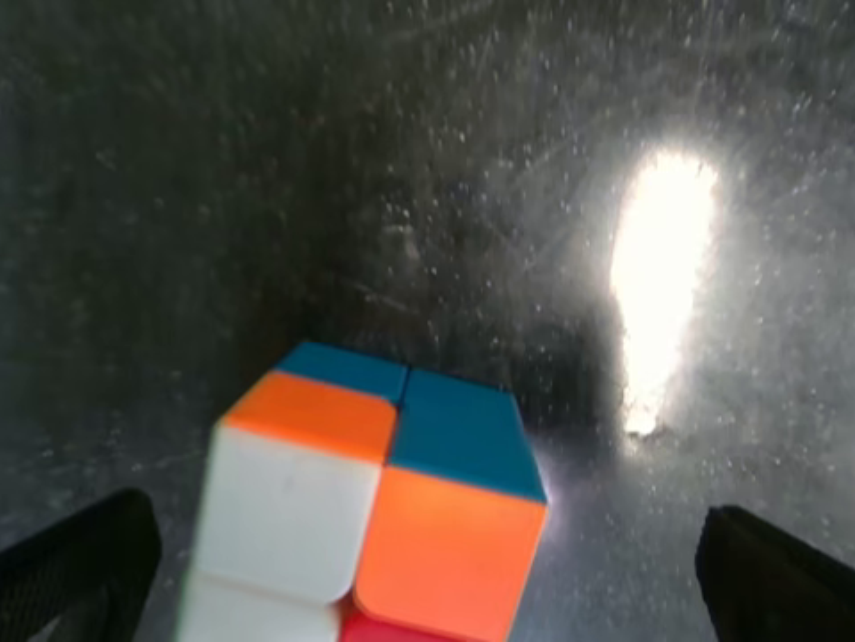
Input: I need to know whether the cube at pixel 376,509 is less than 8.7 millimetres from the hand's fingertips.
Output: no
